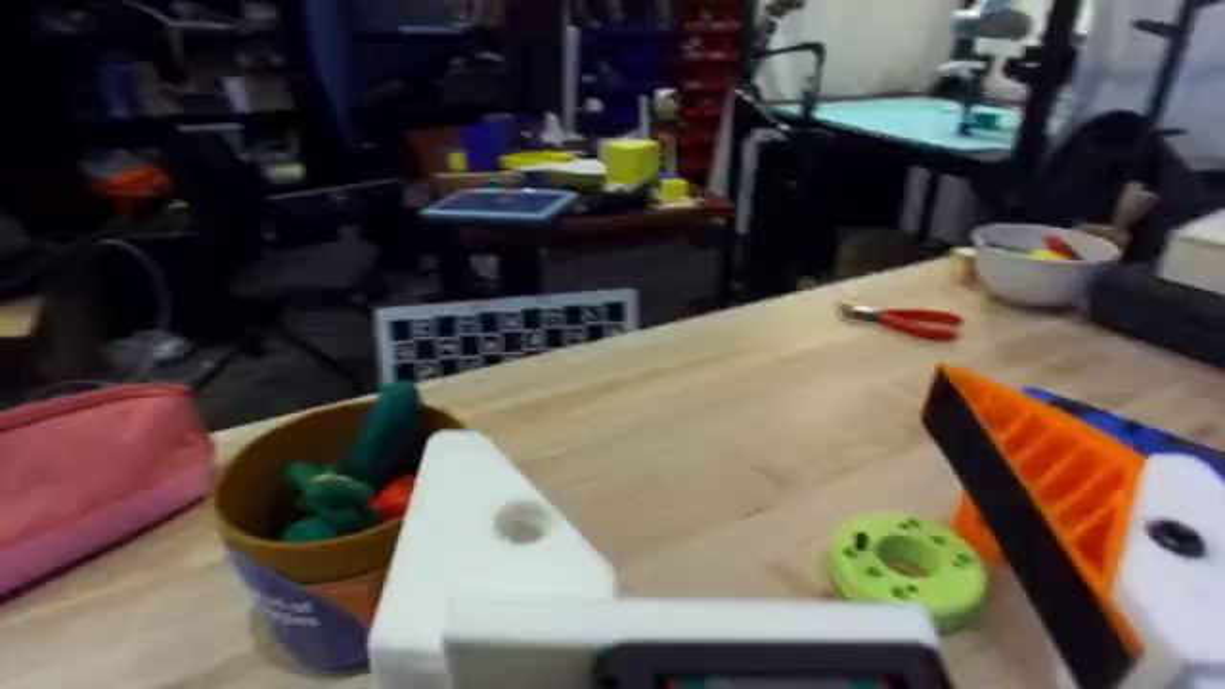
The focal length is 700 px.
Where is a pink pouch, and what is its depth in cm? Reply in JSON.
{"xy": [104, 448], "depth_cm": 47.3}
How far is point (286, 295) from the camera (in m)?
2.327
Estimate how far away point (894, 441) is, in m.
0.581
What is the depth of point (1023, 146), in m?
1.489
